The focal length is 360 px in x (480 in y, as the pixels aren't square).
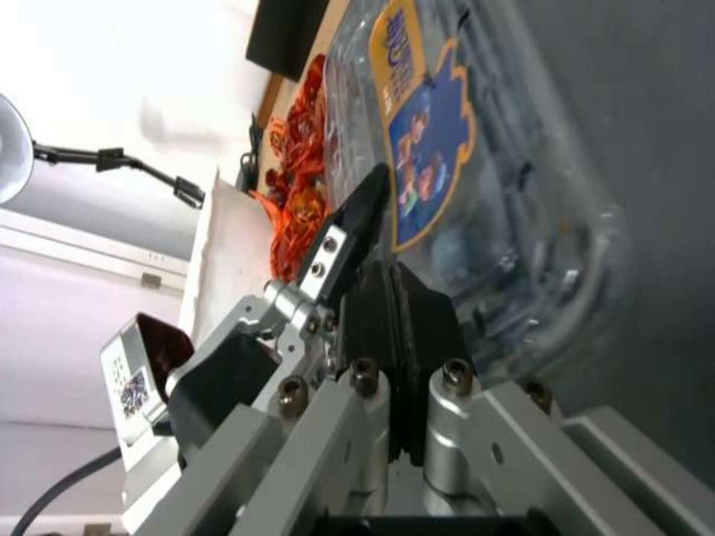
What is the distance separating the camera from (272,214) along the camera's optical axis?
1.196ft

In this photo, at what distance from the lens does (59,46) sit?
618mm

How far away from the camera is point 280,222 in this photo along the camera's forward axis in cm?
35.6

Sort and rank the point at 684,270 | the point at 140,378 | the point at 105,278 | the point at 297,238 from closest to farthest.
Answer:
the point at 684,270 < the point at 140,378 < the point at 297,238 < the point at 105,278

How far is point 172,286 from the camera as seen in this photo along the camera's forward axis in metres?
0.899

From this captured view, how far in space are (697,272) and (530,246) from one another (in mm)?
43

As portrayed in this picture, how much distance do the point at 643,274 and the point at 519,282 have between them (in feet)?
0.113

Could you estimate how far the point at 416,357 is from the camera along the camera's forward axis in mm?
96

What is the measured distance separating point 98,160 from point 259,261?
481mm

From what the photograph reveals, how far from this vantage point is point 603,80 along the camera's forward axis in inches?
4.45

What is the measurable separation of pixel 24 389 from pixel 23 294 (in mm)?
213

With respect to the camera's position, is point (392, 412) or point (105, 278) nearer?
point (392, 412)

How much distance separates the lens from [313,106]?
13.63 inches

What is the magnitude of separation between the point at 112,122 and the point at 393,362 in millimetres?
857

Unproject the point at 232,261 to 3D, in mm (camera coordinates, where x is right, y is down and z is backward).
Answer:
(-120, -8, -344)

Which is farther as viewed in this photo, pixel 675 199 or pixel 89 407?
pixel 89 407

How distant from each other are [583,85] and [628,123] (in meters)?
0.020

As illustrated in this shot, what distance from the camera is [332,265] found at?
175 mm

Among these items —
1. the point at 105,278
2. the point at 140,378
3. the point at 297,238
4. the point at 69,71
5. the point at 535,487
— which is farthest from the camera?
the point at 105,278

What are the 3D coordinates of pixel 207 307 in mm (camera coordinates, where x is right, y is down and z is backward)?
(-136, 24, -326)

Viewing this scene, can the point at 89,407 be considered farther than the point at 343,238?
Yes

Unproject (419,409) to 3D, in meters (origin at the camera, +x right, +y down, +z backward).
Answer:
(0.016, 0.027, -0.094)

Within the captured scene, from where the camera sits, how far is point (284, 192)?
1.305 feet
